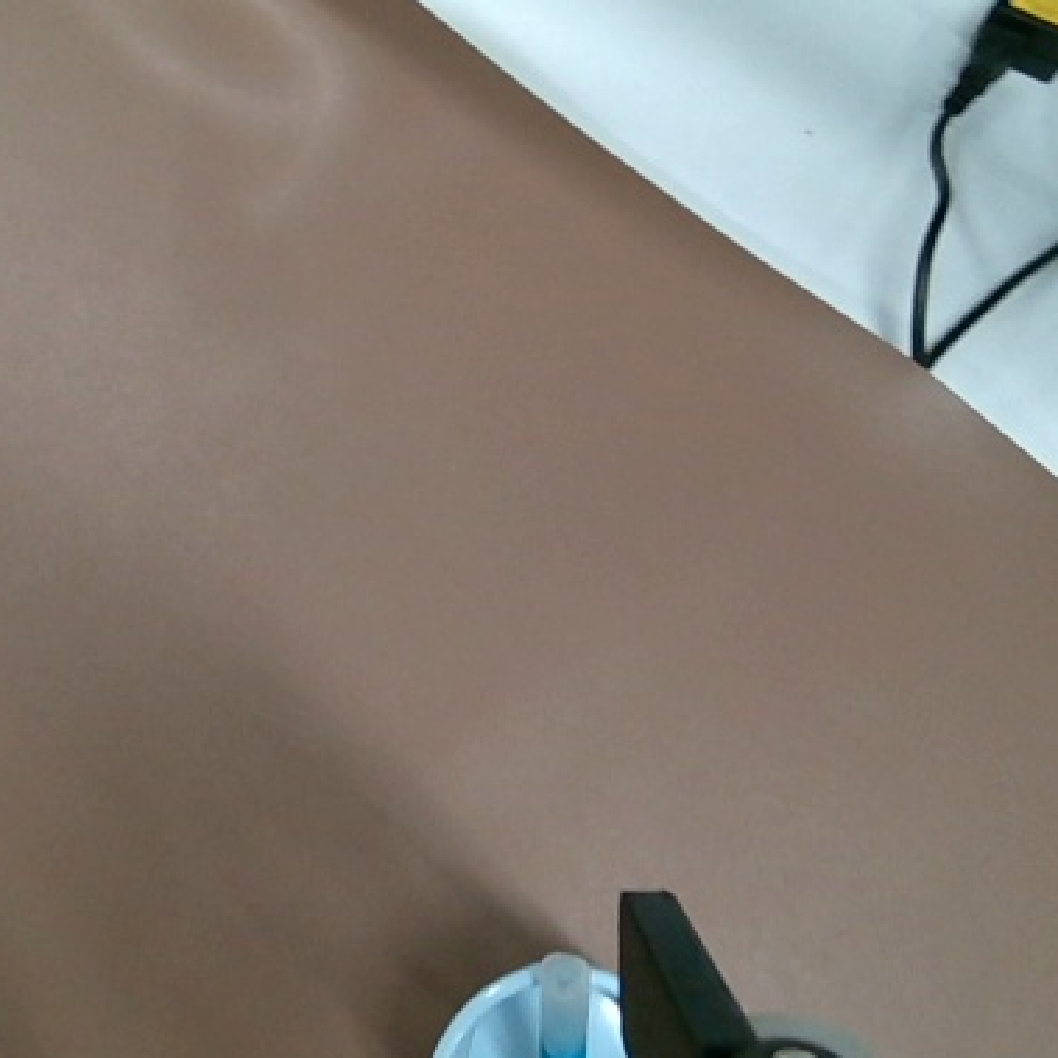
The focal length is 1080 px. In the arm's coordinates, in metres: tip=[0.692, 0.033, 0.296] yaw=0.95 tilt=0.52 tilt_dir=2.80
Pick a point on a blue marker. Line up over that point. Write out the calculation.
Blue marker: pixel (562, 972)
Where the gripper would land: (458, 934)
Gap right in the image ≈ 0.039 m
Gap up in the image ≈ -0.014 m
Image right, in the arm's axes = (cos(yaw), sin(yaw)) = (cos(0.95), sin(0.95)) = (0.582, 0.813)
Image up, in the arm's axes = (-sin(yaw), cos(yaw)) = (-0.813, 0.582)
Move = gap right × image right + gap up × image up = 0.039 × (0.582, 0.813) + (-0.014) × (-0.813, 0.582) = (0.034, 0.024) m
Goal = tip + move = (0.692, 0.033) + (0.034, 0.024) = (0.726, 0.057) m
Length of the move = √(0.034² + 0.024²) = 0.042 m
Lined up before the move (within 0.02 m)? 0.042 ≥ 0.02, so no
